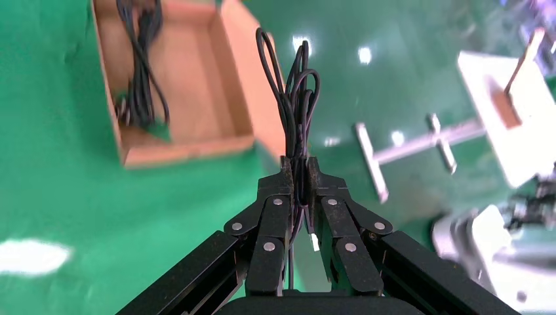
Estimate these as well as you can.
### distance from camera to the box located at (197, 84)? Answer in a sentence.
The picture puts the box located at (197, 84) at a depth of 476 mm.

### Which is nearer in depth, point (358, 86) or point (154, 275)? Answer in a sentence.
Point (358, 86) and point (154, 275) differ in depth, and the closer of them is point (154, 275).

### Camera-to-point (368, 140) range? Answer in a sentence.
The camera sees point (368, 140) at a depth of 673 mm.

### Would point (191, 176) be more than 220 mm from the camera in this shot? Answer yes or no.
Yes

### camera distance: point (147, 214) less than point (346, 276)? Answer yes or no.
No

